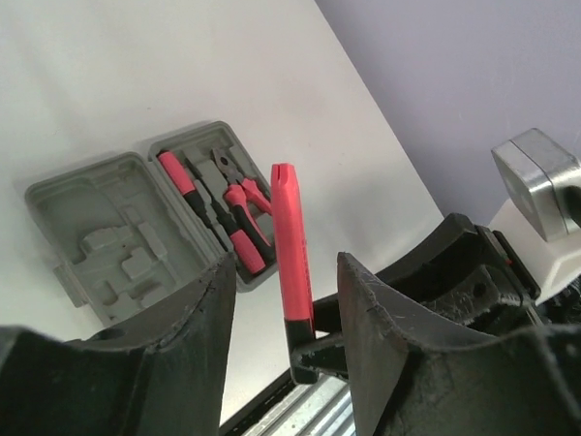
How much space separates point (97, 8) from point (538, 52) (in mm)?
662

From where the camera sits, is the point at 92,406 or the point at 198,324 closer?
the point at 92,406

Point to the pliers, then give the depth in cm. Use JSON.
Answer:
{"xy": [238, 186], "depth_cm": 47.0}

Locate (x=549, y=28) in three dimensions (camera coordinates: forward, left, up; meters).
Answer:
(0.582, -0.406, 0.297)

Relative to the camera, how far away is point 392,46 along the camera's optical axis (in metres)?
0.752

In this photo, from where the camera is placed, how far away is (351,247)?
1.889ft

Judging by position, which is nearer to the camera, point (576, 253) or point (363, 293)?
point (363, 293)

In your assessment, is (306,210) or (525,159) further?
(306,210)

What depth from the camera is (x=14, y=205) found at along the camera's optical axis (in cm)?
34.9

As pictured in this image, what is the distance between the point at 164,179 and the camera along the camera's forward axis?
0.419m

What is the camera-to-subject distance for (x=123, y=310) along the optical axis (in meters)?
0.358

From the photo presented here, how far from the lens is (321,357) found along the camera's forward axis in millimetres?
217

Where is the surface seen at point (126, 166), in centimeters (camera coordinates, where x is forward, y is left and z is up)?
(41.2, 18.0, 5.7)

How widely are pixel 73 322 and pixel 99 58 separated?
31.2cm

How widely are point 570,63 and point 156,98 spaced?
62.4 cm

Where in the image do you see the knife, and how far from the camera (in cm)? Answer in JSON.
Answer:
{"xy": [290, 246], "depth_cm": 18.6}

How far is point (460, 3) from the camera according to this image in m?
0.649

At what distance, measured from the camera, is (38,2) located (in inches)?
17.24

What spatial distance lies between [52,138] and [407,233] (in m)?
0.543
